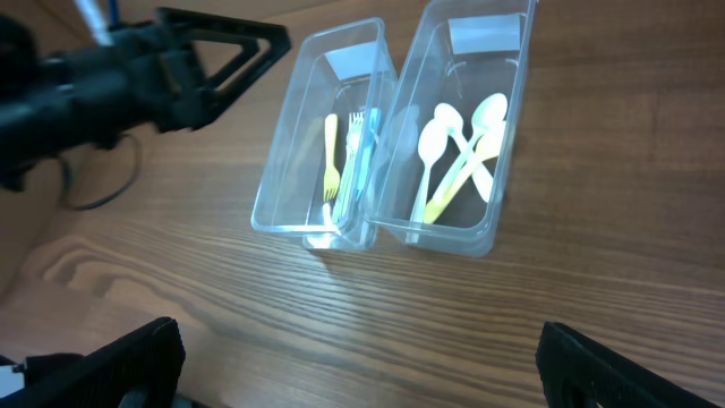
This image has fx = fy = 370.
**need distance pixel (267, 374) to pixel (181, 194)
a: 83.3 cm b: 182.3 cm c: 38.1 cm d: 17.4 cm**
c

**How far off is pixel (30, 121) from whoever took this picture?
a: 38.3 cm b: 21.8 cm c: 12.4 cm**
b

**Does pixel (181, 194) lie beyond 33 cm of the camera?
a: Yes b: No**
a

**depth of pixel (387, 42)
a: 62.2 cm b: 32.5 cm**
a

